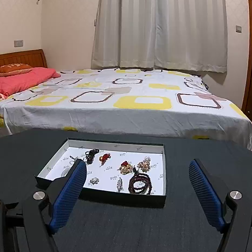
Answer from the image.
<question>Which is nearer to the camera, would you say: the dark counter at (232, 160) or pixel (157, 111)? Reply in plain English.</question>
<answer>Closer: the dark counter at (232, 160)</answer>
<question>Which is nearer to the camera, would you say: pixel (122, 46) or pixel (211, 234)? Reply in plain English.</question>
<answer>Closer: pixel (211, 234)</answer>
<question>Which is nearer to the camera, would you say: pixel (224, 112) or pixel (88, 57)? Reply in plain English.</question>
<answer>Closer: pixel (224, 112)</answer>
<question>Which is nearer to the camera, would you say: pixel (133, 1) or pixel (214, 85)? Reply in plain English.</question>
<answer>Closer: pixel (133, 1)</answer>
<question>Quick check: how far is pixel (214, 85) from the dark counter at (232, 160)? Reply in plain English.</question>
<answer>Estimated: 1729 mm.</answer>
<question>Give an estimate of the distance between pixel (211, 234) and pixel (88, 57). Reply in plain English.</question>
<answer>I get 2229 mm.</answer>
<question>Pixel (224, 112) from pixel (122, 46), distance? Reply in plain English.</question>
<answer>They're about 1556 mm apart.</answer>
<question>In the actual world, pixel (133, 1) is how far from pixel (157, 111)? Reply in plain English.</question>
<answer>My estimate is 1662 mm.</answer>
